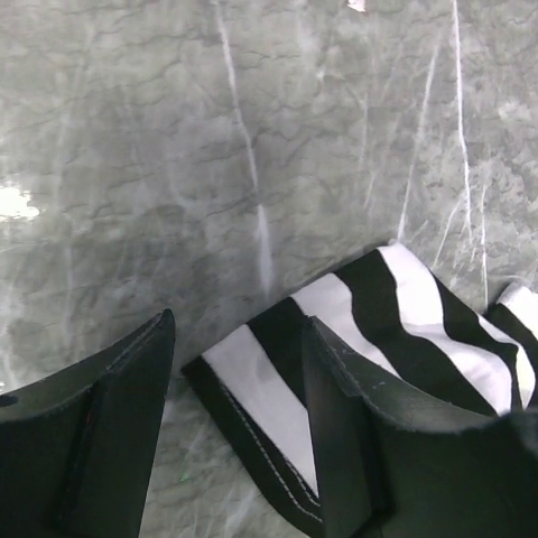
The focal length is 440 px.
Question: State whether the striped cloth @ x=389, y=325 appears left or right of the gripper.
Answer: Right

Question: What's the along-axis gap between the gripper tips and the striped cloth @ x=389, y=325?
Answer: Around 1.7 cm

